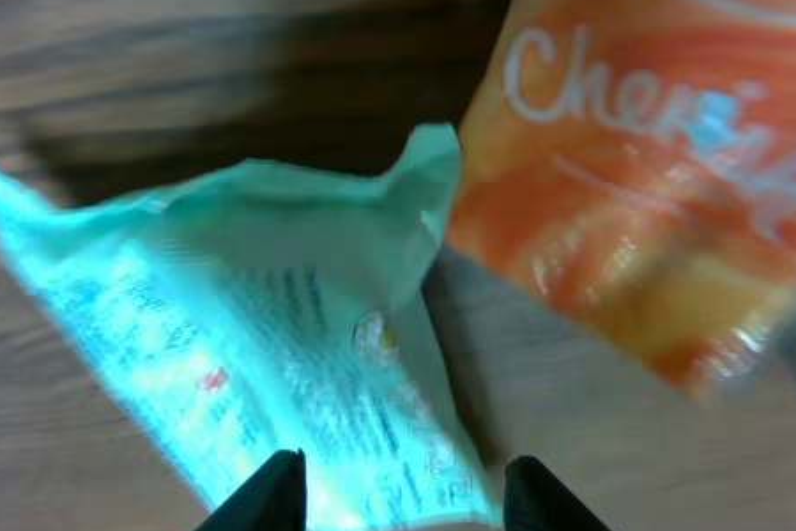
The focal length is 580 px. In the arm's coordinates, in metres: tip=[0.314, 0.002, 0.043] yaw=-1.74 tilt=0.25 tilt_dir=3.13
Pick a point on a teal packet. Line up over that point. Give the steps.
Teal packet: pixel (257, 363)
Going straight down, the gripper lands at: (406, 384)
Gap right in the picture ≈ -0.028 m
Gap up in the picture ≈ 0.006 m
Picture right, in the arm's axes = (cos(yaw), sin(yaw)) = (cos(-1.74), sin(-1.74)) = (-0.168, -0.986)
Picture up, in the arm's axes = (-sin(yaw), cos(yaw)) = (0.986, -0.168)
Move = gap right · picture right + gap up · picture up = -0.028 · (-0.168, -0.986) + 0.006 · (0.986, -0.168) = (0.011, 0.027) m
Target = tip + move = (0.314, 0.002) + (0.011, 0.027) = (0.325, 0.029) m
Distance to move = √(0.011² + 0.027²) = 0.029 m
Already lined up (within 0.02 m)? 0.029 ≥ 0.02, so no
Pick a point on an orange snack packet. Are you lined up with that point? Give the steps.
Orange snack packet: pixel (673, 186)
Going straight down, the gripper lands at: (406, 384)
Gap right in the picture ≈ 0.035 m
Gap up in the picture ≈ 0.049 m
Picture right, in the arm's axes = (cos(yaw), sin(yaw)) = (cos(-1.74), sin(-1.74)) = (-0.168, -0.986)
Picture up, in the arm's axes = (-sin(yaw), cos(yaw)) = (0.986, -0.168)
Move = gap right · picture right + gap up · picture up = 0.035 · (-0.168, -0.986) + 0.049 · (0.986, -0.168) = (0.042, -0.043) m
Target = tip + move = (0.314, 0.002) + (0.042, -0.043) = (0.356, -0.041) m
Distance to move = √(0.042² + (-0.043)²) = 0.060 m
Lined up (within 0.02 m)? 0.060 ≥ 0.02, so no
